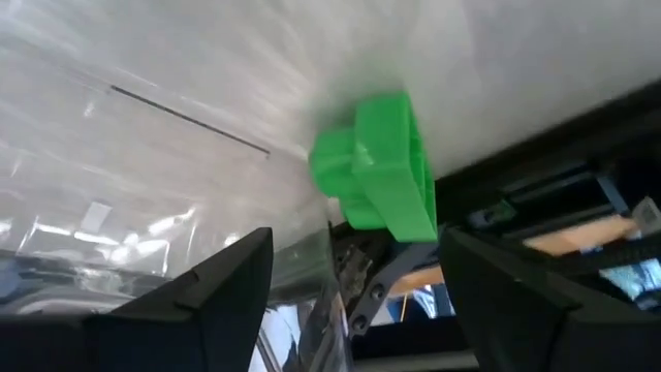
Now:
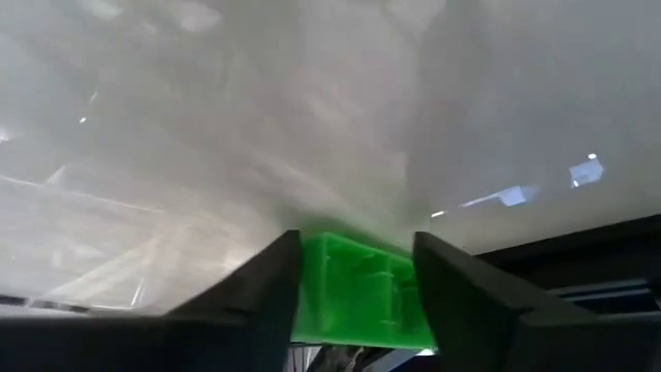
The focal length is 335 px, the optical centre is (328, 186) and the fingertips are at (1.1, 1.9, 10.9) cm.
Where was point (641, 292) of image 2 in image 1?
[587, 176]
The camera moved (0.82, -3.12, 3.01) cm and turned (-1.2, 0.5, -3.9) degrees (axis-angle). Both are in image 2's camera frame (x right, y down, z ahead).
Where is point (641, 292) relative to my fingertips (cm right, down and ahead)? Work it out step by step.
In image 1: (587, 176)
Lens distortion: small
With the camera's turn undone = (587, 176) rotated by (1.2, -0.5, 3.9) degrees = (583, 187)
Disparity in y = 187 - 292 = -105 px
Pixels from centre = 187 - 186 = 1 px
Depth = (focal length * move down - pixels from centre * move ahead) / disparity = (335 * (-3.12) - 1 * 3.01) / (-105) = (-1045.2 - 3.01) / (-105) = -1048.21 / (-105) = 10.0 cm
Right of the camera ~ 9.5 cm
Down from the camera ~ 3.2 cm
From the fingertips = (right, down, depth) - fingertips = (9.5, 3.2, 10.0) - (1.1, 1.9, 10.9) = (8.4, 1.3, -0.9) cm
Would the fingertips close on that exact spot? no
